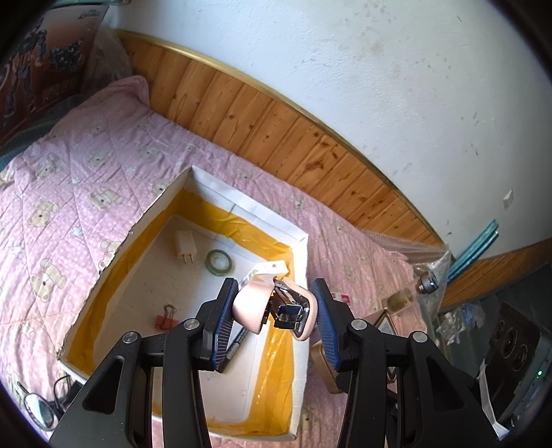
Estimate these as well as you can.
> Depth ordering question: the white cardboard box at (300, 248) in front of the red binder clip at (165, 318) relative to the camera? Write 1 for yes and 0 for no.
0
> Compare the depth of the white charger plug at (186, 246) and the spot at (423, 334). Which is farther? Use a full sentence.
Out of the white charger plug at (186, 246) and the spot at (423, 334), the one further from the camera is the white charger plug at (186, 246).
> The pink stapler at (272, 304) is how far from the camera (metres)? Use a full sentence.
From where the picture was taken, the pink stapler at (272, 304) is about 0.108 m away.
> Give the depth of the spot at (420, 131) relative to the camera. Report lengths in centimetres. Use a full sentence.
In this image, the depth of the spot at (420, 131) is roughly 51.3 cm.
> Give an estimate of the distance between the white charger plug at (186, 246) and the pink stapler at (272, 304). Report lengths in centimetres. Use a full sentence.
Between the white charger plug at (186, 246) and the pink stapler at (272, 304), the distance is 25.5 cm.
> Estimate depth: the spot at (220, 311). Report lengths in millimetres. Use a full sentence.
The spot at (220, 311) has a depth from the camera of 87 mm.
